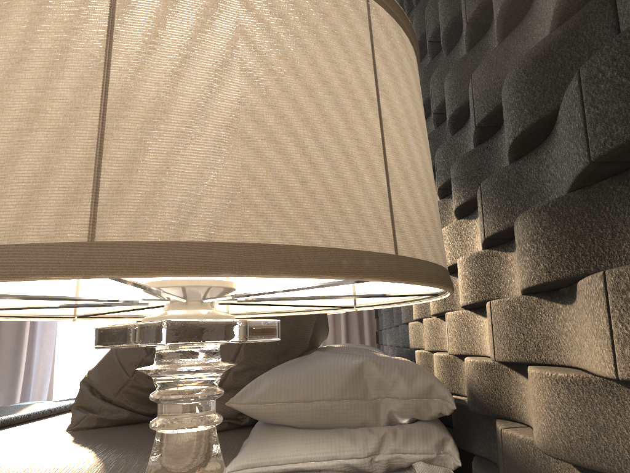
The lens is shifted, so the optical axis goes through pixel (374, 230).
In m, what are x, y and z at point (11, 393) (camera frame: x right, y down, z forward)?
(-2.51, 1.13, 3.75)

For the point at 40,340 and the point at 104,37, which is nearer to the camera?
the point at 104,37

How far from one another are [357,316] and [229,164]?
4226 millimetres

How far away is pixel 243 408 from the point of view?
3.62 ft

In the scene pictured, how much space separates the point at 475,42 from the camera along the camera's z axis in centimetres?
105

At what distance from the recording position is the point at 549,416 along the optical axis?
64 centimetres

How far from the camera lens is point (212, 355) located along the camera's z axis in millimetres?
460

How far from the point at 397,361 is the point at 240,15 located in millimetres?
1014

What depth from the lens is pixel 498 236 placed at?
0.88 metres

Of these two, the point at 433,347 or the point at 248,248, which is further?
the point at 433,347

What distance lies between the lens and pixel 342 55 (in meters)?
0.35

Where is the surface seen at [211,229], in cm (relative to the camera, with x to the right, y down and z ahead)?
(-8, 0, 28)

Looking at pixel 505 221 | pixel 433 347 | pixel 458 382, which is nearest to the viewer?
pixel 505 221

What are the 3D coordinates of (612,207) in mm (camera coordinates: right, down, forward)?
(242, -24, 551)

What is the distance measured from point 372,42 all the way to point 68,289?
0.46 m

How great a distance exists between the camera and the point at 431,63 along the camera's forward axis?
1.50 metres

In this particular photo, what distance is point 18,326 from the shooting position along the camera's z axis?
12.8 feet

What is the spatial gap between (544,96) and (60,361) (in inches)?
172

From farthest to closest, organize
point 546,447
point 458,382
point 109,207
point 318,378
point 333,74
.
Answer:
point 458,382
point 318,378
point 546,447
point 333,74
point 109,207

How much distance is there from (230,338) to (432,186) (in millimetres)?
206

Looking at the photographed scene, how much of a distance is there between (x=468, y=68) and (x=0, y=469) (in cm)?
128

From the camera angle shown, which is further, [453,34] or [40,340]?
[40,340]

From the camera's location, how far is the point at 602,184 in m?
0.56
